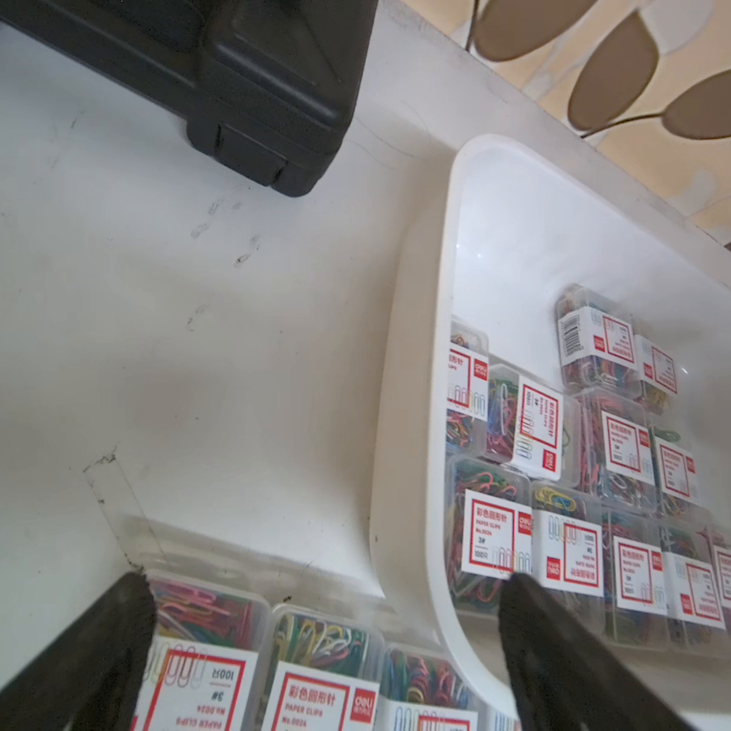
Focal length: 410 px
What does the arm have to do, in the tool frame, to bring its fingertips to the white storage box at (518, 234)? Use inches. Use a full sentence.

In the end effector's own frame, reaching the white storage box at (518, 234) takes a move of 5.0 in right, 1.5 in up and 8.5 in forward.

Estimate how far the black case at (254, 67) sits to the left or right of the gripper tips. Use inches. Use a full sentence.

Compared with the fingertips, the black case at (254, 67) sits off to the side by 1.2 in left.

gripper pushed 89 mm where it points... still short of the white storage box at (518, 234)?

yep

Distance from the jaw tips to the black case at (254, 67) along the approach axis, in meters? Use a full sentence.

The approach depth from the fingertips to the black case at (254, 67) is about 0.145 m.

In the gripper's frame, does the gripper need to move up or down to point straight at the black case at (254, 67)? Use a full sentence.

In the gripper frame, the vertical direction toward the black case at (254, 67) is up.

